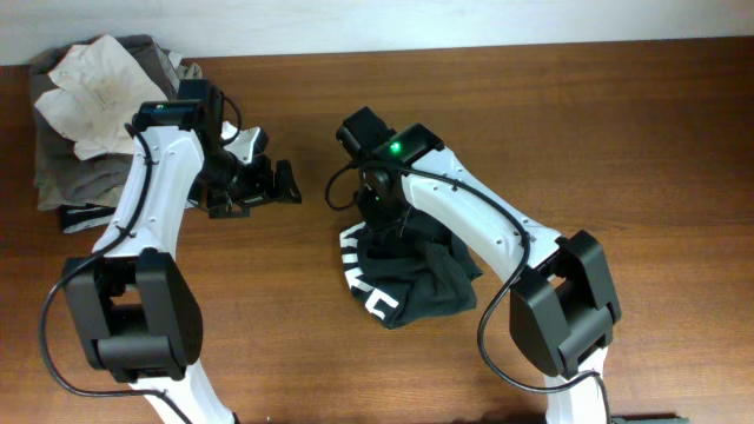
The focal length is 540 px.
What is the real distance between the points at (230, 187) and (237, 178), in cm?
1.6
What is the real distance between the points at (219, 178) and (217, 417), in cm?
30.0
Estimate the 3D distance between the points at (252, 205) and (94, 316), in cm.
32.0
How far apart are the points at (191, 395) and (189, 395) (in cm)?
0.6
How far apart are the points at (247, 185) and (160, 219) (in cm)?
24.9
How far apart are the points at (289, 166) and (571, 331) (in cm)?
45.3
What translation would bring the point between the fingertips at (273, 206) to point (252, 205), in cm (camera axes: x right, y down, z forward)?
-1.4, -0.1, -8.6
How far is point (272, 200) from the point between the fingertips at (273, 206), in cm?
9.8
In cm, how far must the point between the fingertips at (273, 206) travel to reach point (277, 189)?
9.8
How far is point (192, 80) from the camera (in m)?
0.704
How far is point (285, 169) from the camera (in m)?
0.780
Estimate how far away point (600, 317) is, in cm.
51.4
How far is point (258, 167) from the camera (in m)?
0.766
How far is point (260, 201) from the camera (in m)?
0.762
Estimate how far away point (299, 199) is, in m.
0.830
